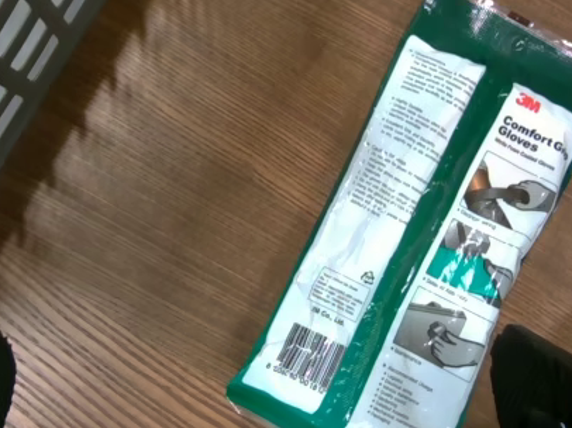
Seen from the wrist camera, the green pack seen at (357, 375) is offset from the fingertips by 6cm right.
In the eye-in-hand camera, the up/down gap between the gripper's aim and the green pack seen at (357, 375) is 14cm down.
In the gripper's forward direction, the gap from the tips to the green pack seen at (357, 375) measures 13cm.
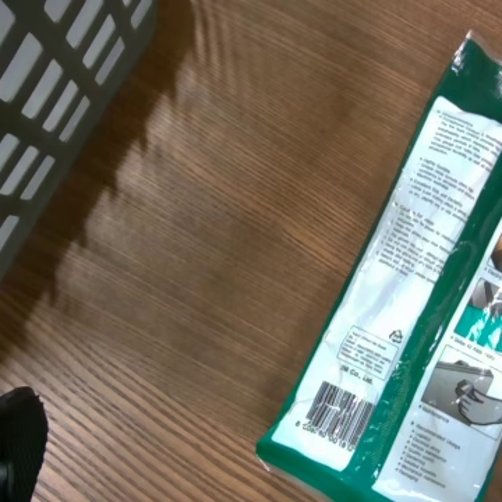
Seen from the wrist camera, the printed barcode seen at (339, 413) is offset from the fingertips by 3cm right.
In the eye-in-hand camera, the up/down gap between the gripper's aim and the printed barcode seen at (339, 413) is 13cm down.
In the gripper's forward direction, the gap from the tips to the printed barcode seen at (339, 413) measures 13cm.
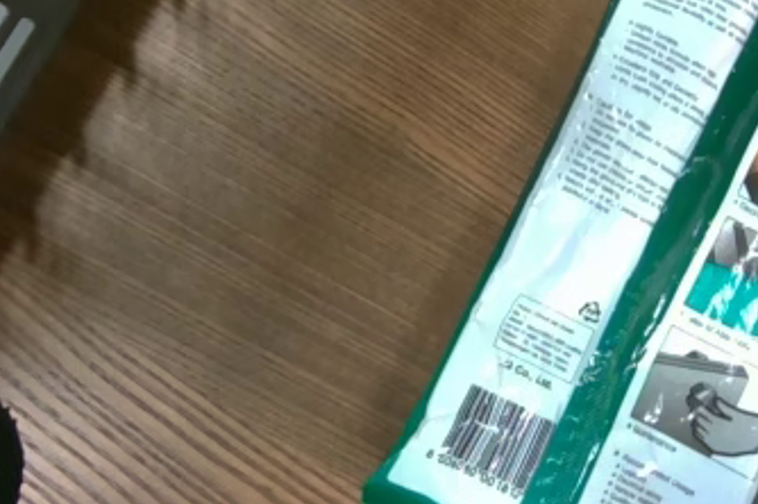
Seen from the wrist camera, the barcode seen at (498, 437) is offset from the fingertips by 3cm right.
In the eye-in-hand camera, the up/down gap between the gripper's aim and the green package seen at (573, 468) is 14cm down.
In the gripper's forward direction, the gap from the tips to the green package seen at (573, 468) measures 12cm.
